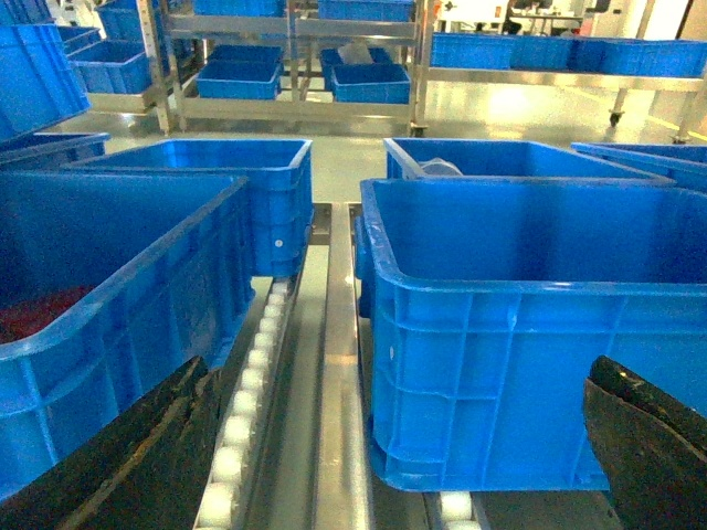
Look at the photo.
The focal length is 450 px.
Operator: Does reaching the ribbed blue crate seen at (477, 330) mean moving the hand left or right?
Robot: Right, as far as I can tell.
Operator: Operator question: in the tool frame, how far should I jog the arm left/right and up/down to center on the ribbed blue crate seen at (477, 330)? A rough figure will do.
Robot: Move 6 cm to the right and 9 cm down.
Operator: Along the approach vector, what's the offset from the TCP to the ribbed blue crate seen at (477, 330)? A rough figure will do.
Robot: Approximately 13 cm.
